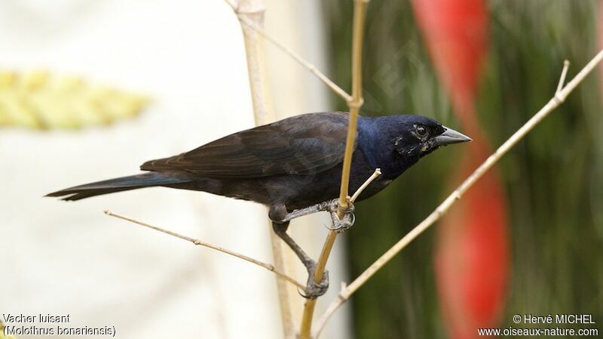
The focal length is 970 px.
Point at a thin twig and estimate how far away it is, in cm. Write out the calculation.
Pixel: (212, 247)
Opposite edges: (105, 211), (304, 286)
Size in pixels = sqrt((304 - 105)**2 + (286 - 211)**2) = 213 px
Real size ~ 9.3 cm
Depth = focal length * real size / size in pixels = 970 * 9.3 / 213 = 42.4 cm
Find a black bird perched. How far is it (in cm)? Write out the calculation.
Pixel: (291, 166)
Opposite edges: (50, 193), (469, 139)
Size in pixels = sqrt((469 - 50)**2 + (193 - 139)**2) = 422 px
Real size ~ 20.0 cm
Depth = focal length * real size / size in pixels = 970 * 20.0 / 422 = 46.0 cm
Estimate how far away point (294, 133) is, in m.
0.462
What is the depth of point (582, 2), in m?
0.608
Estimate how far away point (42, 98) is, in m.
0.530
